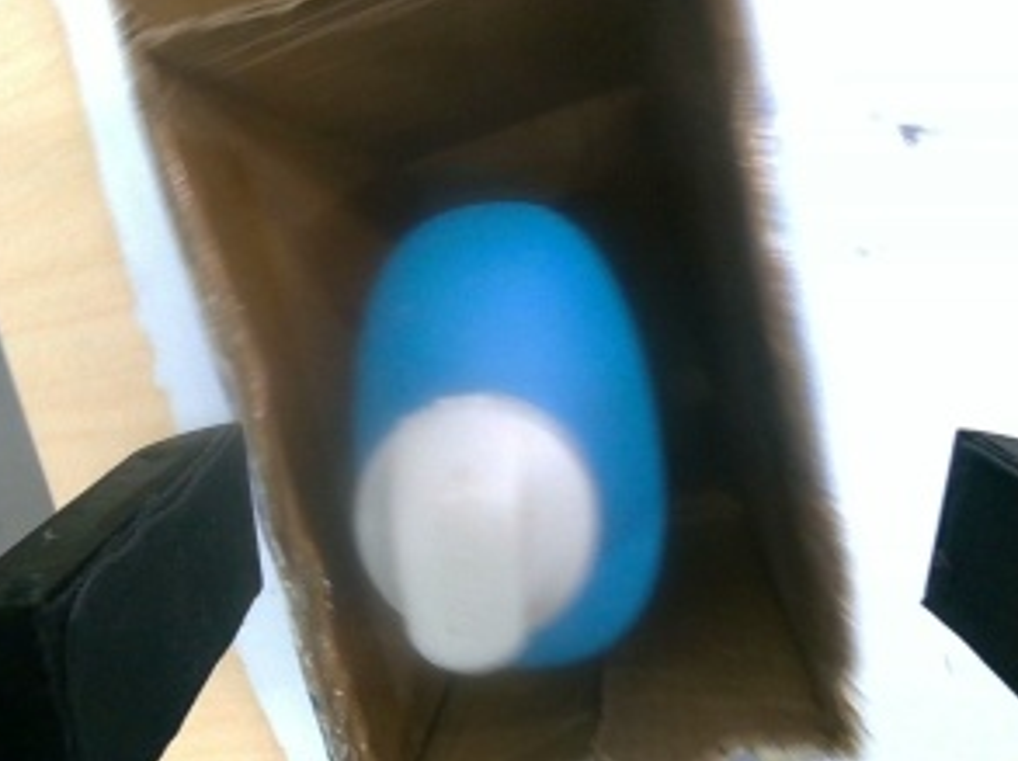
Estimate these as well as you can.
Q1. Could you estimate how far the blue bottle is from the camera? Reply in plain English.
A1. Maybe 4.0 inches.

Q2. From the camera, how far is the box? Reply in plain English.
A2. It's roughly 5.6 inches from the lens.

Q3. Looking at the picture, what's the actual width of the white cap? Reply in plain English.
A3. I'd estimate 1.3 inches.

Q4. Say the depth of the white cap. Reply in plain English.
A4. Around 3.8 inches.

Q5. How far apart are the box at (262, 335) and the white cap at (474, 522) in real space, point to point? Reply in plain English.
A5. Roughly 2.7 inches in a straight line.

